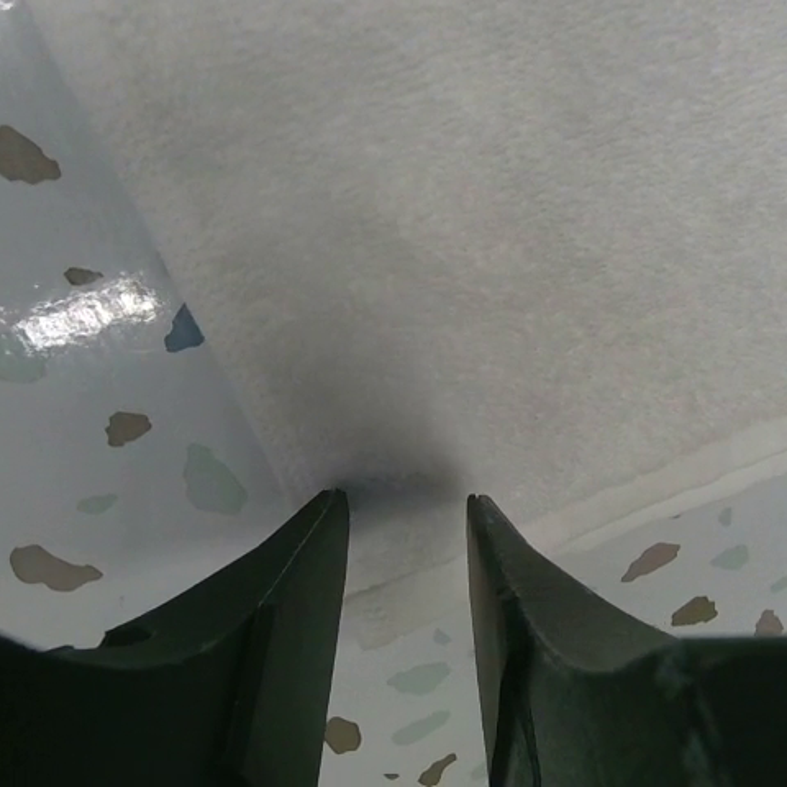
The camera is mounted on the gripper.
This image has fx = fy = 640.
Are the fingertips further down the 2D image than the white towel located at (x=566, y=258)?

Yes.

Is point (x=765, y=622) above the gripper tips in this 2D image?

No.

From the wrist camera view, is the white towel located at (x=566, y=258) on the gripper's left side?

No.

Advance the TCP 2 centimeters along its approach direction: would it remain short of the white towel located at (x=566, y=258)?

Yes.

